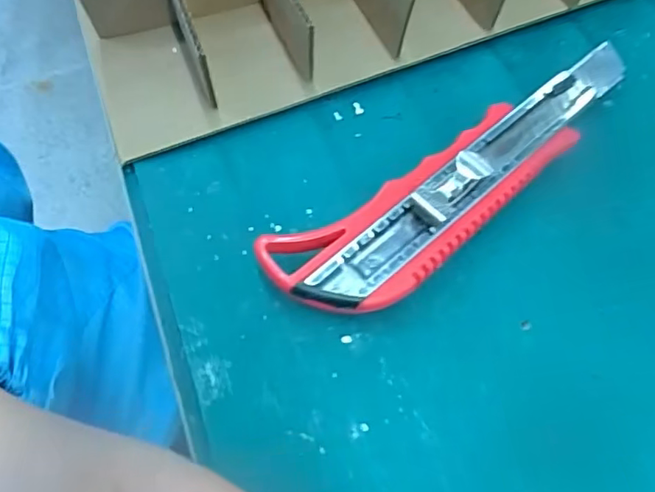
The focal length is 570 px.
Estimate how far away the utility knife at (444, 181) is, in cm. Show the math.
Edges: (263, 273), (625, 69)
Real size across the view ≈ 16.9 cm
Size in pixels = √((625 - 263)² + (273 - 69)²) = 416 px
Distance from the camera = focal length · real size / size in pixels = 570 · 16.9 / 416 = 23.2 cm
